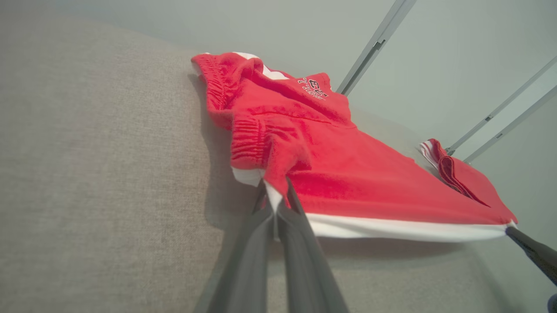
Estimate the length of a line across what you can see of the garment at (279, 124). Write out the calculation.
Physical size: about 28.3 cm
Opposite edges: (191, 59), (435, 240)
Size in pixels = sqrt((435 - 191)^2 + (240 - 59)^2) = 304 px
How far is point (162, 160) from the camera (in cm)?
14.5
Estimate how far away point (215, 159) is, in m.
0.166
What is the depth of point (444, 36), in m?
0.769
